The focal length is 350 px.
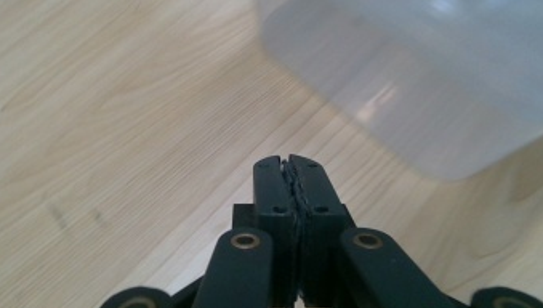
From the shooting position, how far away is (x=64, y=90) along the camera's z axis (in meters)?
0.24

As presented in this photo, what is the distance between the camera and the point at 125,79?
0.802 feet

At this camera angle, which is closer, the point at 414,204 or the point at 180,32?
the point at 414,204

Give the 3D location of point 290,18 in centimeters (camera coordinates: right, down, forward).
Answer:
(1.4, -10.0, 26.0)

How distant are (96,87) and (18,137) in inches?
2.52

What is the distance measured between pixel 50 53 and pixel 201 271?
8.06 inches

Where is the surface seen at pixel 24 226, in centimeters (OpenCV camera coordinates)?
(-15.6, 4.6, 20.5)

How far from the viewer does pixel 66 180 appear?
0.709ft

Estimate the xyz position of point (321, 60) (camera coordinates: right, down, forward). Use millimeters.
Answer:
(34, -65, 245)

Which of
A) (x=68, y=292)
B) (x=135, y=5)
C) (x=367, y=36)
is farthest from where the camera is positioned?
(x=135, y=5)

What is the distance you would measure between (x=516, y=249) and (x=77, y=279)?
0.25 m

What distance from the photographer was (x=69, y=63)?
252mm

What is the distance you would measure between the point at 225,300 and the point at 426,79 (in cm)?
22.2

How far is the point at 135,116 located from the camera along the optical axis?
0.23m

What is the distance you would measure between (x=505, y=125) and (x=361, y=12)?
4.79 inches

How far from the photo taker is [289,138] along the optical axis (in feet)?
0.73

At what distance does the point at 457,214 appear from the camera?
203mm

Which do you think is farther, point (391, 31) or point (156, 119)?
point (391, 31)

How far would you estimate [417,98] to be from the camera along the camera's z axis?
231 millimetres

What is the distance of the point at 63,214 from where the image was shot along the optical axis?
208 mm

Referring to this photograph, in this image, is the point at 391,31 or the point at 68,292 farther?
the point at 391,31

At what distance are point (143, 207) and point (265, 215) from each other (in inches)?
5.92

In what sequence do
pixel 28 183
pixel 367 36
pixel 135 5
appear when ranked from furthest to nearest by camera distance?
pixel 135 5 > pixel 367 36 > pixel 28 183
